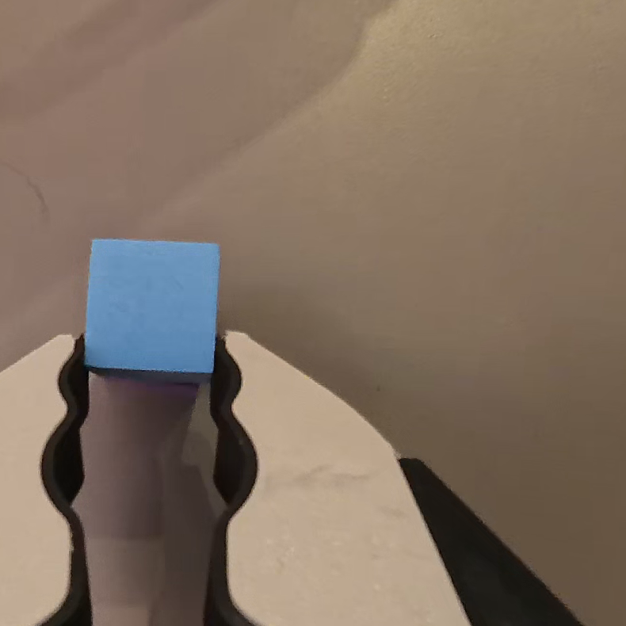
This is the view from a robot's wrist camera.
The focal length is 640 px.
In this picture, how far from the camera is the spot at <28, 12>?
181 mm.
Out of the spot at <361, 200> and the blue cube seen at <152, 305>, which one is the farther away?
The spot at <361, 200>.
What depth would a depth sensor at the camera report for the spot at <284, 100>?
187 mm.
